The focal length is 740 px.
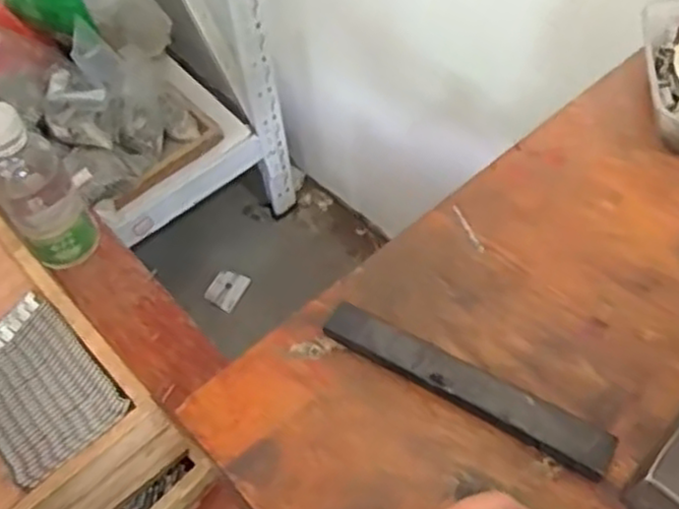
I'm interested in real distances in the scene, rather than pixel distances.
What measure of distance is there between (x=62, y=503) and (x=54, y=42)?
90.7 cm

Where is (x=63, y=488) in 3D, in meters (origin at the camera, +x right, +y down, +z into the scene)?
(-0.167, 0.142, 0.443)

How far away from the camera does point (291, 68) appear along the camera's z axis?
1154mm

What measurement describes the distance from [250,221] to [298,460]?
1.03 metres

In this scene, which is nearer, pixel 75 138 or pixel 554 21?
pixel 554 21

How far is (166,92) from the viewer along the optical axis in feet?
3.86

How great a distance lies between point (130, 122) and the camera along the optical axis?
114.6 cm

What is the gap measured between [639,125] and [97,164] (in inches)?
34.07

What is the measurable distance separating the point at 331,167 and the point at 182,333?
0.67 m

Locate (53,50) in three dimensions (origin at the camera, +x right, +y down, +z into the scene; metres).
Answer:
(-0.456, -0.325, 1.174)

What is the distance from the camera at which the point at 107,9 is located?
44.80 inches

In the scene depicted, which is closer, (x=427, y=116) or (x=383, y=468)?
(x=383, y=468)

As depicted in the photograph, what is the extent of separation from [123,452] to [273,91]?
0.78 meters

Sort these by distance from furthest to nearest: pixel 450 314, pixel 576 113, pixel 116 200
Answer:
pixel 116 200 → pixel 576 113 → pixel 450 314

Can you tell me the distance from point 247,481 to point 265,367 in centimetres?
6.1

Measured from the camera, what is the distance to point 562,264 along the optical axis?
0.41m

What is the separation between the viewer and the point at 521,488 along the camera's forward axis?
13.50 inches

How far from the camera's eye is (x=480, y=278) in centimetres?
41.2

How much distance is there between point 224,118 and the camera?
119.2cm

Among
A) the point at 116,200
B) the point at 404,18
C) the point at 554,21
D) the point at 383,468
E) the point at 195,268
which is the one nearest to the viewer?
the point at 383,468

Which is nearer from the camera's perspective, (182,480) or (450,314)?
(450,314)

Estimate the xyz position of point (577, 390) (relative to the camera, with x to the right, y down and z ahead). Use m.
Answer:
(0.119, 0.068, 0.370)

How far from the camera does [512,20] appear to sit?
0.77m
